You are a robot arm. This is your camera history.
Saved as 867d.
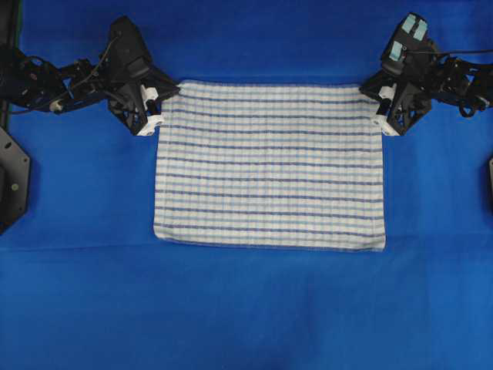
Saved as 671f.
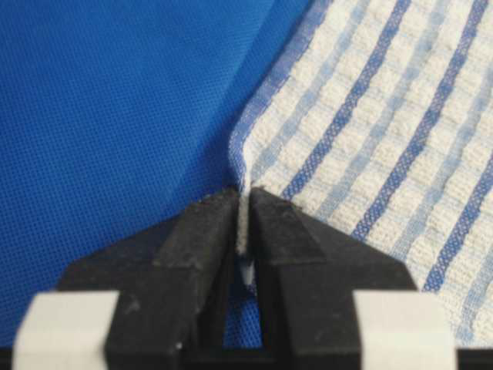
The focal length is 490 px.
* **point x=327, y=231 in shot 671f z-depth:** 11.2 cm
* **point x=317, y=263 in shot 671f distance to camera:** 9.3 cm
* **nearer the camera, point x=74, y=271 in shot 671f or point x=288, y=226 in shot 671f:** point x=74, y=271 in shot 671f
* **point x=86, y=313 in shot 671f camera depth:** 7.6 cm
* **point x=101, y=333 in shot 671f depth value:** 7.2 cm
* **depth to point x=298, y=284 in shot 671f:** 8.7 cm
